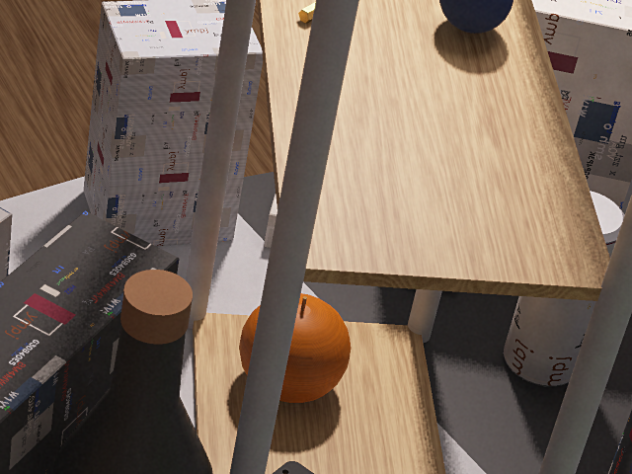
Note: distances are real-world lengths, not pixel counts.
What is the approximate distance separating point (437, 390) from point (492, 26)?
1.070 feet

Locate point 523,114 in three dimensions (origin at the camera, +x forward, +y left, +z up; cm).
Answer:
(95.4, -10.6, 6.3)

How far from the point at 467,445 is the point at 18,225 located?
34.9 centimetres

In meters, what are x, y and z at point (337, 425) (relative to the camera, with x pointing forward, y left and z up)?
(1.184, -0.013, -0.119)

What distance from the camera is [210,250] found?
120.2 cm

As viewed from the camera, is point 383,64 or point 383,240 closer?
point 383,240

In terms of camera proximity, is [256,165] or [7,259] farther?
[256,165]

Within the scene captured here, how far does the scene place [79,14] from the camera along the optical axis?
10.480 feet

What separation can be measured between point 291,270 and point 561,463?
188 mm

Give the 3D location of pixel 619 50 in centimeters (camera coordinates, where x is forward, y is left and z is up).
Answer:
(121.8, -19.8, 12.1)

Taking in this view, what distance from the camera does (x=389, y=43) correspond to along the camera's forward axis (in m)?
0.985

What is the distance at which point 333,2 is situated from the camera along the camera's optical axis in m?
0.734

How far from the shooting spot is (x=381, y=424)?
1190 millimetres

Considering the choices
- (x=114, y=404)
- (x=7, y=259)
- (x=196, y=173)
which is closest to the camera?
(x=114, y=404)

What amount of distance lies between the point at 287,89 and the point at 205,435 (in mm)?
301

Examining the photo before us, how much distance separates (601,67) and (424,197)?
380mm

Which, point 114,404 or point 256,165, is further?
point 256,165

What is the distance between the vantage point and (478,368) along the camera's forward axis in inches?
49.60

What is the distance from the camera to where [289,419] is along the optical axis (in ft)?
3.875

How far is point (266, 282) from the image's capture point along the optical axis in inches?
32.82

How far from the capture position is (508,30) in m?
1.014

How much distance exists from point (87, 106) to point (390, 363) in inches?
72.11

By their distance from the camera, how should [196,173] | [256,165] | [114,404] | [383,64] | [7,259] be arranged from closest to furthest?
[114,404] < [383,64] < [7,259] < [196,173] < [256,165]
